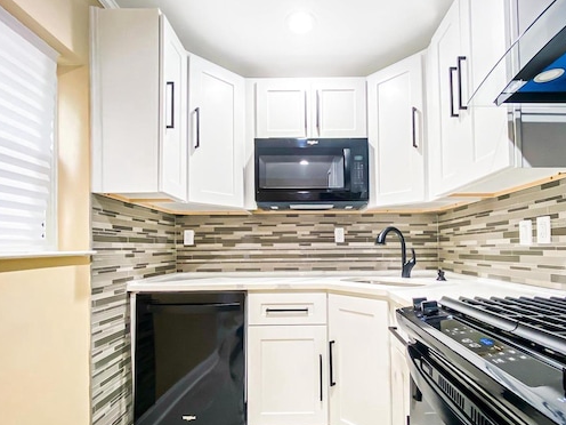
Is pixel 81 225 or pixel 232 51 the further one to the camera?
pixel 232 51

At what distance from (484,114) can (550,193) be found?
45 cm

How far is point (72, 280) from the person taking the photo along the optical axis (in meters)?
1.45

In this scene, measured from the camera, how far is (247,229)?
94.5 inches

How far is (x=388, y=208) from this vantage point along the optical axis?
2.09 meters

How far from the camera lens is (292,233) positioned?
237 cm

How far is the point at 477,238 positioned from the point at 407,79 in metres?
1.02

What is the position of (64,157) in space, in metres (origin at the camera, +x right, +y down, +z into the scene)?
(-0.97, -0.24, 1.56)

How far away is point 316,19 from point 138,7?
94 centimetres

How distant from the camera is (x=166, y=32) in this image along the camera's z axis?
1707mm

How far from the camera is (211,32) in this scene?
1.96m

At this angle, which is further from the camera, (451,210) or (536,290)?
(451,210)

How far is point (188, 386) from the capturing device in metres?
1.71

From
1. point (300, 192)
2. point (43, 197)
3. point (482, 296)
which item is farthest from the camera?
point (300, 192)

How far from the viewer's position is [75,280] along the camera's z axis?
4.80 feet

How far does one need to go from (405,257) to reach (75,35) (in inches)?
82.8

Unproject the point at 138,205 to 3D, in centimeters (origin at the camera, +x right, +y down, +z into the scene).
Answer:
(-82, -3, 195)

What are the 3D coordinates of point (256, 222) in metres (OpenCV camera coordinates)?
(-0.19, 0.08, 2.40)

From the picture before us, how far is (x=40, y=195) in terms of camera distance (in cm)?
146

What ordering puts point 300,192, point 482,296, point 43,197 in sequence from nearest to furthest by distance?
point 482,296 < point 43,197 < point 300,192

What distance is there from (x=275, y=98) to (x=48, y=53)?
1149 mm

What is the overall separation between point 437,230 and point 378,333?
1.15 metres

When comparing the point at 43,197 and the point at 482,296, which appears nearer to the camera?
the point at 482,296
